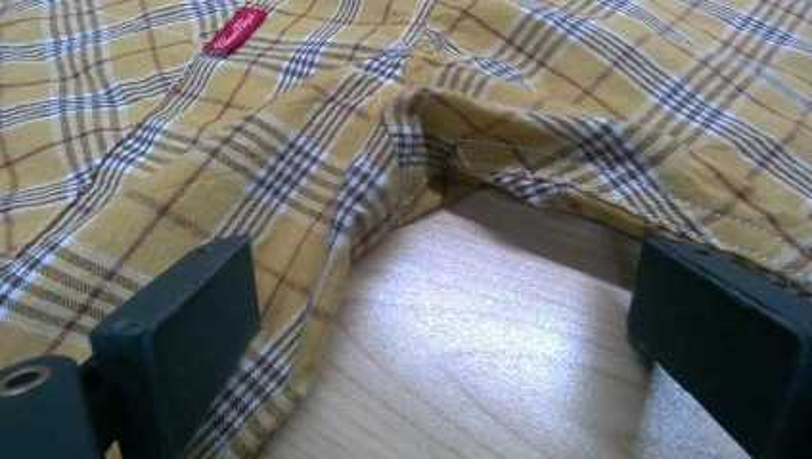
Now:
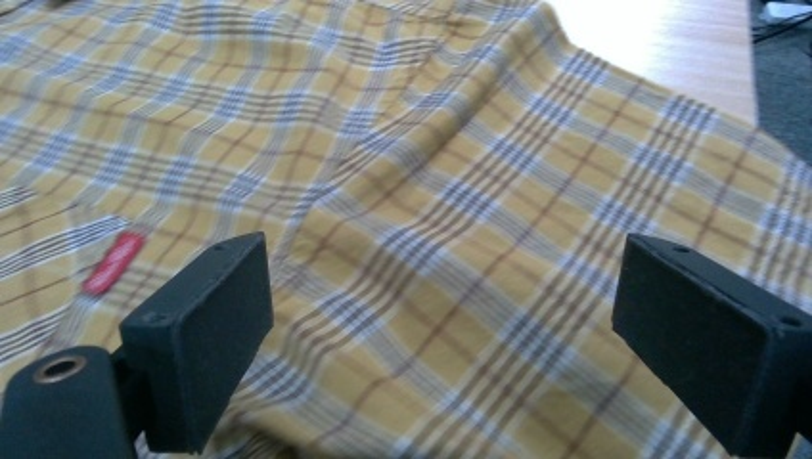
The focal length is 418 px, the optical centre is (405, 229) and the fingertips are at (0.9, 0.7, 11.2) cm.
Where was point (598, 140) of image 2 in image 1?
out of view
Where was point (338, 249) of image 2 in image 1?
[479, 19]
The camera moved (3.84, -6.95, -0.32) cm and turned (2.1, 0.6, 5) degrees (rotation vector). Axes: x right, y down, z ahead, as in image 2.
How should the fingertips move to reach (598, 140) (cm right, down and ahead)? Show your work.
Same point in image 1: out of view, so can't triangulate
Depth by eye ≈ 16.8 cm
Right of the camera = (x − centre x) × depth ÷ focal length = (598 − 405) × 16.8 ÷ 418 = 7.8 cm
Down from the camera = (y − centre y) × depth ÷ focal length = (140 − 229) × 16.8 ÷ 418 = -3.6 cm
From the fingertips = (right, down, depth) − fingertips = (7.8, -3.6, 16.8) − (0.9, 0.7, 11.2) = (6.9, -4.3, 5.6) cm
Between the fingers? no
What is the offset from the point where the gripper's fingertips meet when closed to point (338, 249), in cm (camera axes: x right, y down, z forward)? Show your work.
Same point in image 1: (479, 19)
Lens distortion: small
Without the rotation = (479, 19) rotated by (-2.1, -0.6, -5) degrees = (456, 33)
Parallax in y = 33 − 249 = -216 px
Pixels from centre = 33 − 229 = -196 px
Depth = (focal length × move down − pixels from centre × move ahead) ÷ parallax = (418 × (-6.95) − (-196) × (-0.32)) ÷ (-216) = (-2905.1 − 62.72) ÷ (-216) = -2967.82 ÷ (-216) = 13.7 cm
Right of the camera = (x − centre x) × depth ÷ focal length = (338 − 405) × 13.7 ÷ 418 = -2.2 cm
Down from the camera = (y − centre y) × depth ÷ focal length = (249 − 229) × 13.7 ÷ 418 = 0.7 cm
From the fingertips = (right, down, depth) − fingertips = (-2.2, 0.7, 13.7) − (0.9, 0.7, 11.2) = (-3.1, 0.0, 2.5) cm
Between the fingers? no
